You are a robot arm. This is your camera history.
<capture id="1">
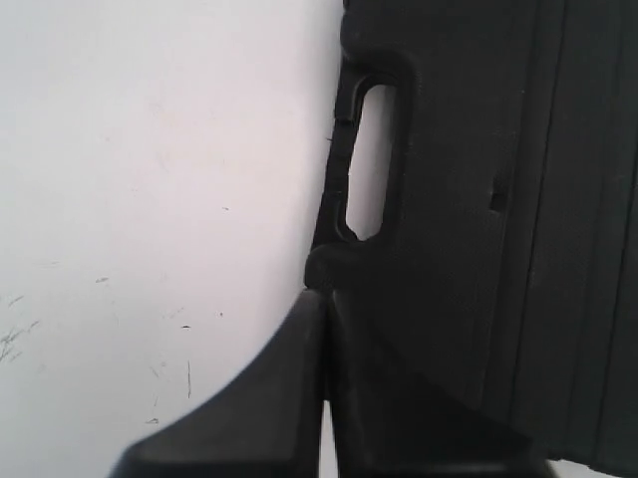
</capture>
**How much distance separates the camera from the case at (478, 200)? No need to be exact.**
Around 10 inches

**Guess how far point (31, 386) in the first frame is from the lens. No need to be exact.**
Around 15 inches

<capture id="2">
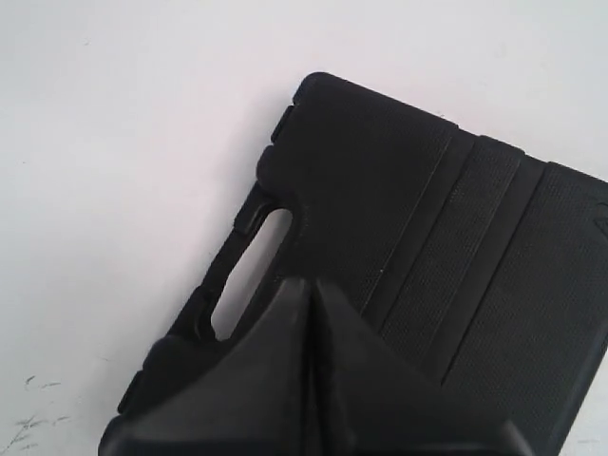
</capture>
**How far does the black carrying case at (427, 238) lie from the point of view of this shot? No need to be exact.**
Around 10 inches

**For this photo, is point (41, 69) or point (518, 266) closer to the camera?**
Point (518, 266)

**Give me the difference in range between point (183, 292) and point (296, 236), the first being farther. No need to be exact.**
Around 2 inches

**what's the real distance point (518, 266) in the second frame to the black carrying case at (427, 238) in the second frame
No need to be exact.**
Around 2 inches

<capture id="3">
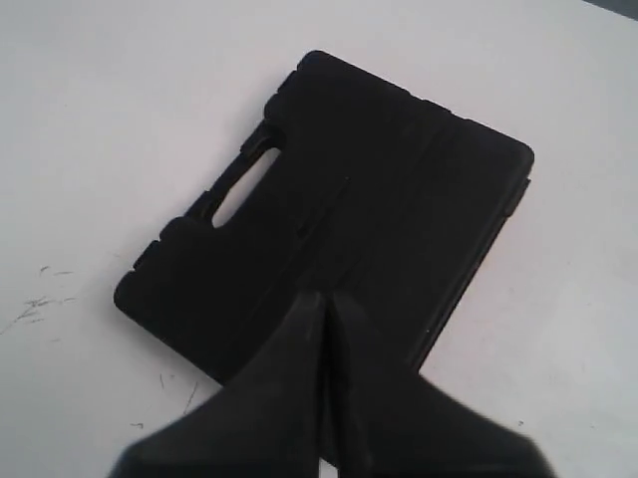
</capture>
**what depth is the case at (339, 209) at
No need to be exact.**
Around 14 inches

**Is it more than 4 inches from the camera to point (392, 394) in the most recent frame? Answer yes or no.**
No

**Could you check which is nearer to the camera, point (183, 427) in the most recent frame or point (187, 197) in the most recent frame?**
Point (183, 427) in the most recent frame

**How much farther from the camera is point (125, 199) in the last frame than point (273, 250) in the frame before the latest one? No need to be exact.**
5 inches

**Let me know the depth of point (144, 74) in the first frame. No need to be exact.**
Around 14 inches

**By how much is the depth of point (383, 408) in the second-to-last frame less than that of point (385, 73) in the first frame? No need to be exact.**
8 inches

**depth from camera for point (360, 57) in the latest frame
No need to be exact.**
Around 19 inches

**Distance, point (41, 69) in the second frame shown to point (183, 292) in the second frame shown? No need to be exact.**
Around 9 inches

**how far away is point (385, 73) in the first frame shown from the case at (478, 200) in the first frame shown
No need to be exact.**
Around 3 inches

